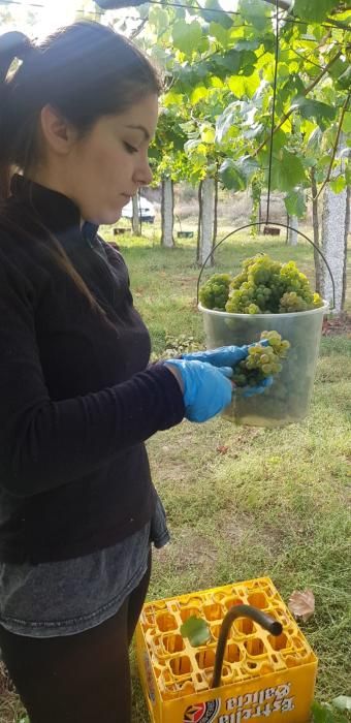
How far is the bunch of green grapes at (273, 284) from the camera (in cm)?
149.0
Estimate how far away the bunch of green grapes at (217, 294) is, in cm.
155.9
